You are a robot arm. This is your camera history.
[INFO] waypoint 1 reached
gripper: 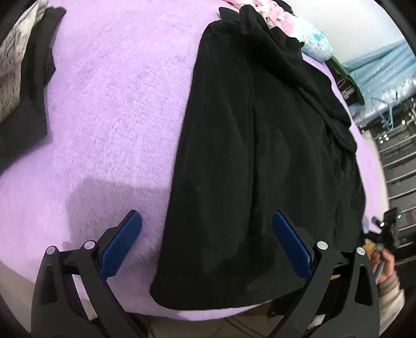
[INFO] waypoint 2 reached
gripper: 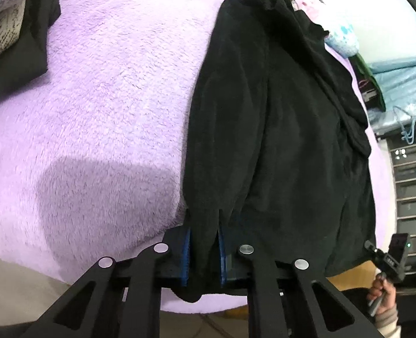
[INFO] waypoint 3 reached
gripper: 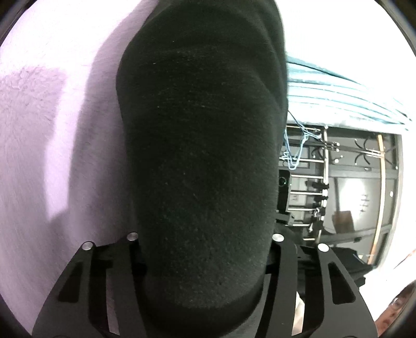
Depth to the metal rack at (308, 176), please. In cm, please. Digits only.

121.9

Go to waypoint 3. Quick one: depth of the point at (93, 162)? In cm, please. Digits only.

10.2

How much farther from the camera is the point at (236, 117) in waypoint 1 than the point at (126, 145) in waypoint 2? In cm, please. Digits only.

4.1

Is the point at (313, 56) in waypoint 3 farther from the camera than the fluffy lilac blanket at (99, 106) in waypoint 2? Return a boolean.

True

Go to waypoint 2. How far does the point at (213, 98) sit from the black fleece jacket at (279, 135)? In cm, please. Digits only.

7.5

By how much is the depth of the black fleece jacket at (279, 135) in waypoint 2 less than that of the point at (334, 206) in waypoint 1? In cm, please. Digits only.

4.4

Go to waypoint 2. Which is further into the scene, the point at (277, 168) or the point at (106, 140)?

point at (277, 168)

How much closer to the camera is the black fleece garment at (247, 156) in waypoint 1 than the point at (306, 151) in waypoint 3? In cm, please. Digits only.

109.6

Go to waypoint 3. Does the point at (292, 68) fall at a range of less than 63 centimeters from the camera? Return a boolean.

False

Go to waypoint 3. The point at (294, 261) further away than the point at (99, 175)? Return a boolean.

False

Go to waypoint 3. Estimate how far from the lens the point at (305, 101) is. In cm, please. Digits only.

93.1

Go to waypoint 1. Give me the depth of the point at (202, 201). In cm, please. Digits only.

10.8

